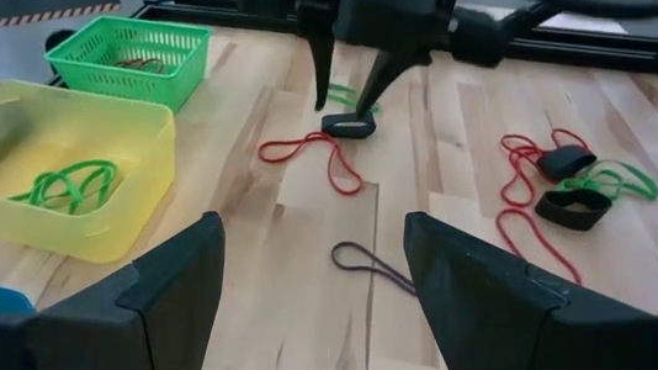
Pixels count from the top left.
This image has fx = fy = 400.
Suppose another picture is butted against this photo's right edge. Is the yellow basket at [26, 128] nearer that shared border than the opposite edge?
No
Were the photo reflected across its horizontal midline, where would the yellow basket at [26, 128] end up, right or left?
Left
